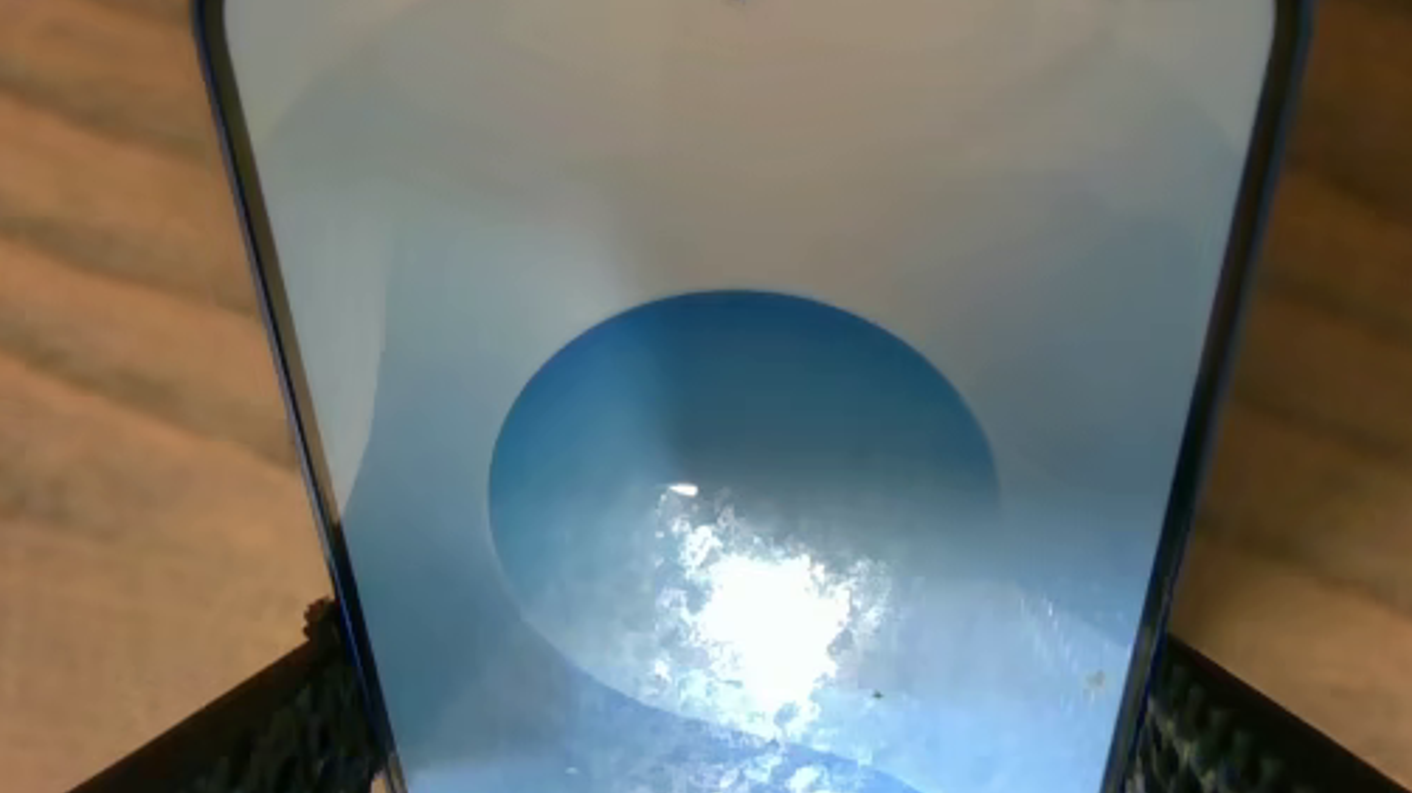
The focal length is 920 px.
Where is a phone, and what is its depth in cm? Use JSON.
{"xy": [755, 170], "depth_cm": 6.3}
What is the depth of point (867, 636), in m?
0.079
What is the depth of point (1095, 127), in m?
0.061
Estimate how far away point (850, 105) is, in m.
0.061
